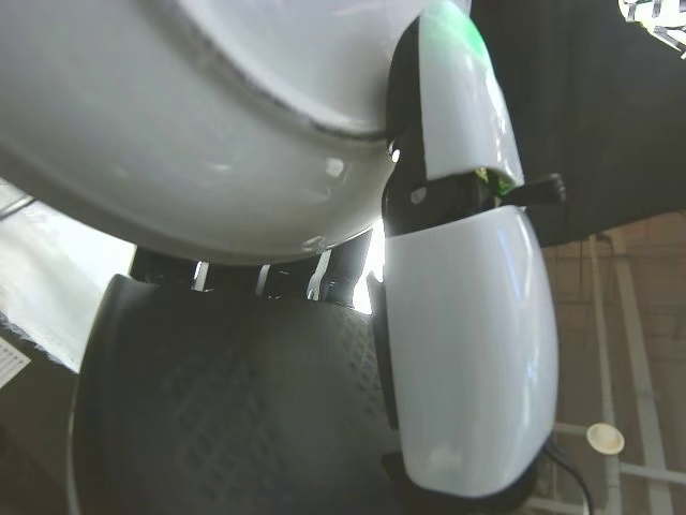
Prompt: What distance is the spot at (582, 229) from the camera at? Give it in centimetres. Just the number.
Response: 112.1

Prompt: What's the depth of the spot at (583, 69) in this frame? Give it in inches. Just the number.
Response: 32.9

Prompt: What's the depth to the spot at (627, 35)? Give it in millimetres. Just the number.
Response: 787

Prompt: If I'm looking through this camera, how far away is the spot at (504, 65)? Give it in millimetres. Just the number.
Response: 842

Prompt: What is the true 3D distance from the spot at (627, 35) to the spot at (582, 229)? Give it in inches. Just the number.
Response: 20.8

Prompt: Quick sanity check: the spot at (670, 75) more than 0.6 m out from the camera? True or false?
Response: true

